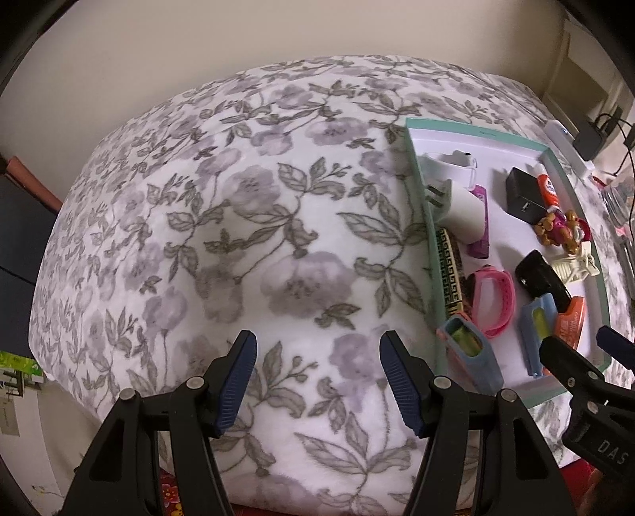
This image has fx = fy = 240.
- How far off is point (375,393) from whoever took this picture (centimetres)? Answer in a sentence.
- It's about 16.7 centimeters away.
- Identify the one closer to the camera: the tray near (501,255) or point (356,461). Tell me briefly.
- Looks like point (356,461).
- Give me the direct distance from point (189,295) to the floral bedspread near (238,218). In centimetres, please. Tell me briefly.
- Best guess: 9.3 centimeters.
